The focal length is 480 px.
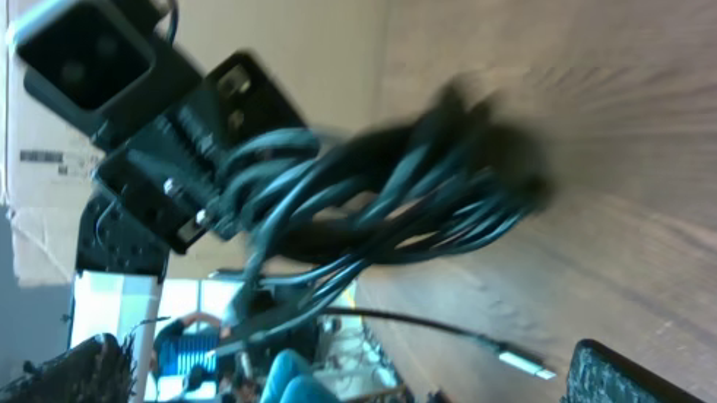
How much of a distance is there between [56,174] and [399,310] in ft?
2.198

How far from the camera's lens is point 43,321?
11.409ft

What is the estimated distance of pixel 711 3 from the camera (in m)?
0.358

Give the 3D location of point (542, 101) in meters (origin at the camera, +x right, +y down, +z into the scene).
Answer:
(0.207, -0.113, 0.531)

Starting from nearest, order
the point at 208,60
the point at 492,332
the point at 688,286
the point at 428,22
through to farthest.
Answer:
the point at 688,286
the point at 492,332
the point at 428,22
the point at 208,60

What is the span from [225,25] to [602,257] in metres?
0.745

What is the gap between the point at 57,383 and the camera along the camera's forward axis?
7.2cm

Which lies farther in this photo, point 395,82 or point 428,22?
point 395,82

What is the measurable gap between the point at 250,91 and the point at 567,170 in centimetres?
36.8

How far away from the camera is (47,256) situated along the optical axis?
0.876 meters

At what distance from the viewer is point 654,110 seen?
40.1cm

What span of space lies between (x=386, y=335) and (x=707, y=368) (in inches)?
24.27

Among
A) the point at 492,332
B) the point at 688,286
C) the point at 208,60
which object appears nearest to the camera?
the point at 688,286

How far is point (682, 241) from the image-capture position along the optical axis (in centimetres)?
37.8

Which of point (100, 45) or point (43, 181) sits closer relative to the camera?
point (100, 45)

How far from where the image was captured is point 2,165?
0.815 meters

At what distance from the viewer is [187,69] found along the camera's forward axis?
0.776 feet

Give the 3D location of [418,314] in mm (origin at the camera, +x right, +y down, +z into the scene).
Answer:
(100, 189, 799)

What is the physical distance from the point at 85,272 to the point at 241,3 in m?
0.700

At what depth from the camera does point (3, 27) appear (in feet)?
2.525

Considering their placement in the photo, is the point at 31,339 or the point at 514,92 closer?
the point at 514,92

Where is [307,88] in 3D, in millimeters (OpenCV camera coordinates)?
(-103, -229, 951)

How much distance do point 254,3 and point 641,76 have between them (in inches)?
27.38
